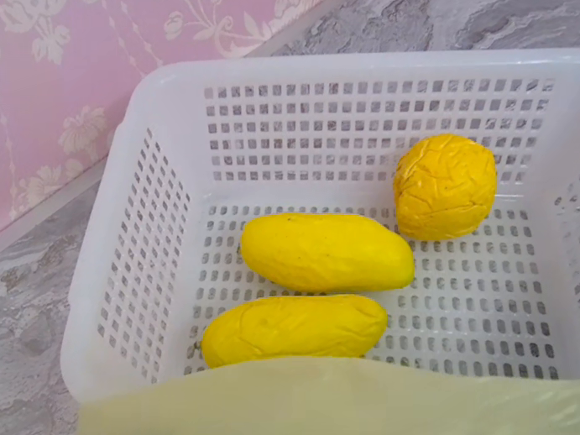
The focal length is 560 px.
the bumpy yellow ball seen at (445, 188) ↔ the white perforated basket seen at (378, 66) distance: 95mm.
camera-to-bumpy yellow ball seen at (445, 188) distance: 414mm.
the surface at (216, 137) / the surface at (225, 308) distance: 131mm.
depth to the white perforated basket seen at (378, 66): 432mm.
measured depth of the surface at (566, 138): 445mm.
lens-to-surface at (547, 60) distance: 430mm.
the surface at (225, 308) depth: 428mm.
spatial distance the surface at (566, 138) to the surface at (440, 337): 162mm.
